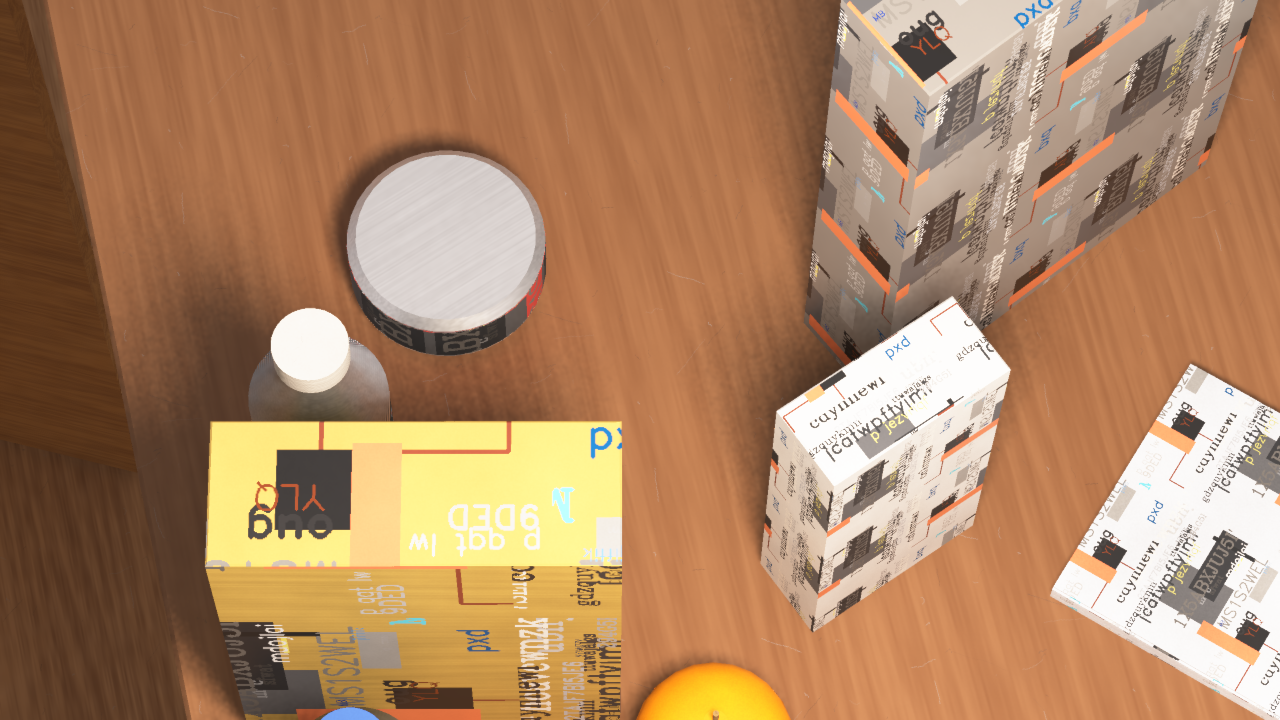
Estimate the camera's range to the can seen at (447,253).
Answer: The camera is 175cm from the can seen at (447,253).
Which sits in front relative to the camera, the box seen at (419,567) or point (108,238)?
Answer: The box seen at (419,567) is closest.
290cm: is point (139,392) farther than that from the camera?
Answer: no
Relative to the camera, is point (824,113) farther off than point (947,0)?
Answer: yes
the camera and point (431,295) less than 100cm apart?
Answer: no
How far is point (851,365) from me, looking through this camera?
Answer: 158cm from the camera.
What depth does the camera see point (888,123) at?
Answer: It's roughly 153cm from the lens.
